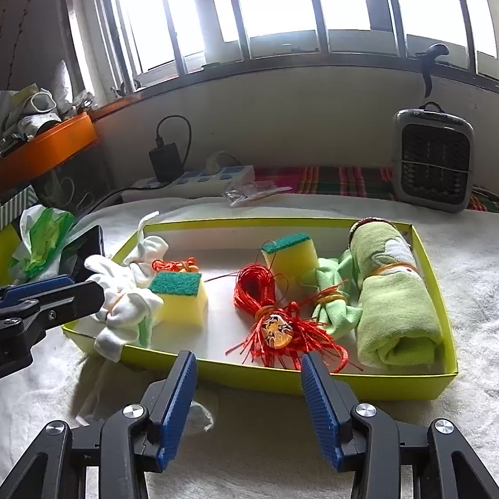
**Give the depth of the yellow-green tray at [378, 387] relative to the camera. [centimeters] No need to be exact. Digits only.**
13

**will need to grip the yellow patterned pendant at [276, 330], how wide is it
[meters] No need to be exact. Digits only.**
0.02

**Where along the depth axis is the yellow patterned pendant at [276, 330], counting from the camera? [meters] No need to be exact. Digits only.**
0.17

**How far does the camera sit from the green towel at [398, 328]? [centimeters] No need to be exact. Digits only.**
13

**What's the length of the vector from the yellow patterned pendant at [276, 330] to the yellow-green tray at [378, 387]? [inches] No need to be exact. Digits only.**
3

